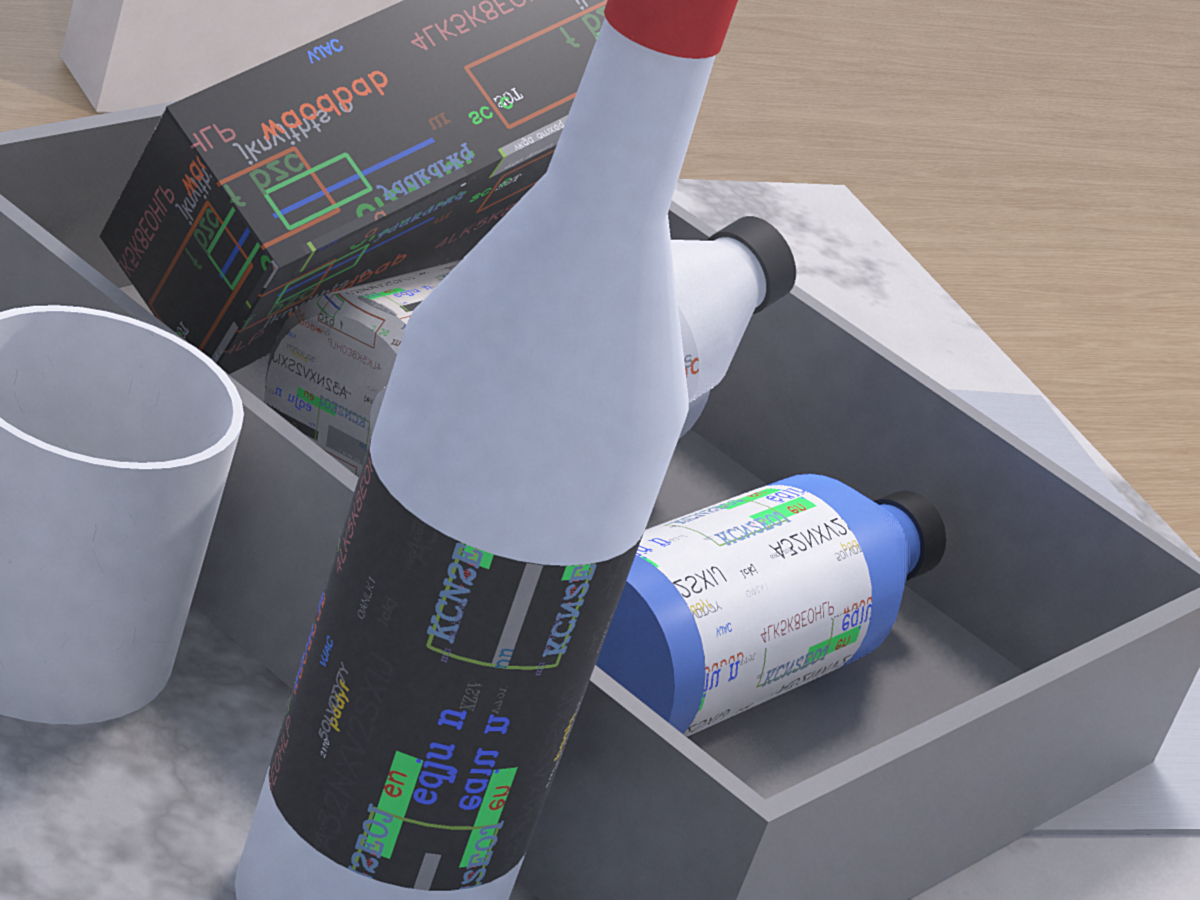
The bottle at 764,595 vs the surface at 826,451: is the first one farther from the camera?
A) Yes
B) No
Answer:
B
The surface at 384,512 vs the box at 346,163: is the first one farther from the camera?
A) No
B) Yes
Answer:
A
The surface at 751,476 vs the surface at 222,193: is the first one farther from the camera?
A) No
B) Yes
Answer:
B
The surface at 710,873 vs the surface at 429,199: is the first one farther from the camera?
A) No
B) Yes
Answer:
A
How far is the surface at 751,476 from the surface at 826,451?
A) 3.6 cm
B) 1.0 cm
C) 1.9 cm
Answer:
A
